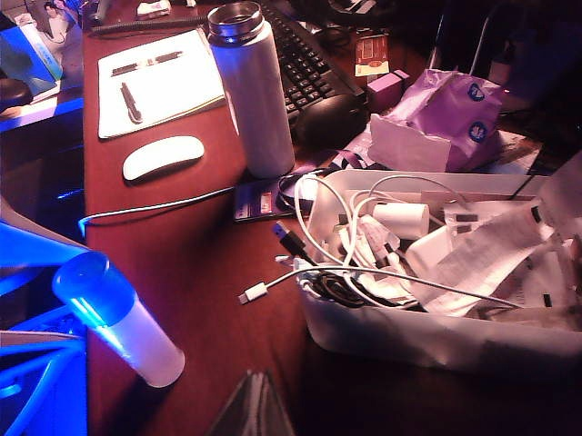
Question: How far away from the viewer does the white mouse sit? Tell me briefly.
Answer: About 581 mm.

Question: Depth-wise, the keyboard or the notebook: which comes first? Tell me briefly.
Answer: Pretty sure it's the keyboard.

